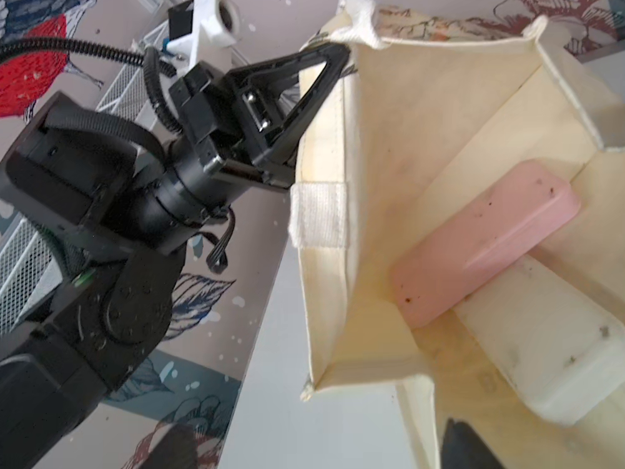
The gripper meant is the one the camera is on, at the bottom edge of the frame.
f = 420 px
* **left-right and up-down from the tool axis to the loop handle at pixel <357, 10>:** Right: 0.02 m; up: 0.07 m.
* **Euclidean distance to the pink pencil case at pixel <488, 235> from fingertips:** 0.27 m.
* **the loop handle at pixel <357, 10> depth (from camera):** 0.24 m.
